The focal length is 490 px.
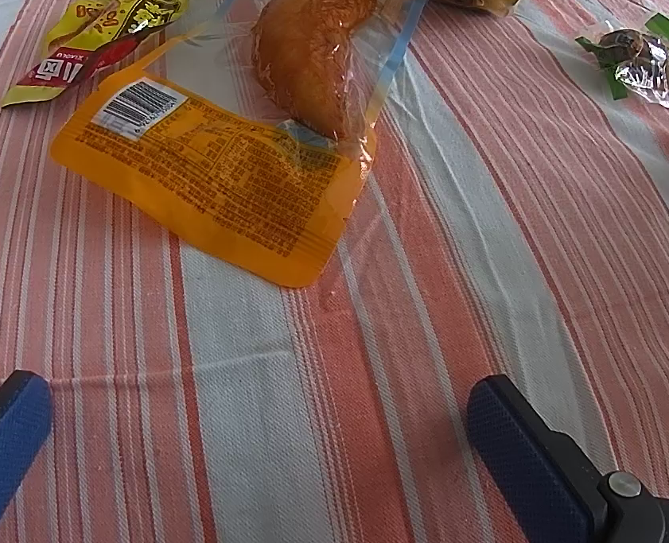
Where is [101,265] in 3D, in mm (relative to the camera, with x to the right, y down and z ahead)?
(-65, -1, 127)

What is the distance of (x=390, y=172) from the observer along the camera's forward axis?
0.159 metres

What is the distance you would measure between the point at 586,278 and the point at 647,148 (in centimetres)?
9.8

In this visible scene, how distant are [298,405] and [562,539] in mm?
69

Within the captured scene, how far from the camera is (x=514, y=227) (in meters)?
0.154

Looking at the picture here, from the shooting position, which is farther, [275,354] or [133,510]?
[275,354]

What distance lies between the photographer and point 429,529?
10.3cm

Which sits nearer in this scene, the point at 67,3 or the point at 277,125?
the point at 277,125

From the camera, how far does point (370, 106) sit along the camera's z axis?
0.573 feet

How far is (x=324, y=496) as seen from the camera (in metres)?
0.105

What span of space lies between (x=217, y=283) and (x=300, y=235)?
0.086ft

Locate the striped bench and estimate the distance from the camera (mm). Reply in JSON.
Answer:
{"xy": [530, 248], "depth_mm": 150}

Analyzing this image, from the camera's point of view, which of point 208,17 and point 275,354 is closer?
point 275,354

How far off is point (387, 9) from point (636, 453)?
21.8cm

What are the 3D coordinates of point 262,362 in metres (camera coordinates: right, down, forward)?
(-0.017, 0.023, 0.120)

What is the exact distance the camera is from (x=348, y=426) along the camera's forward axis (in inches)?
4.49

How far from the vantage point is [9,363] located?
107 mm

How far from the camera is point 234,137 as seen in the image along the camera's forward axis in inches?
5.61
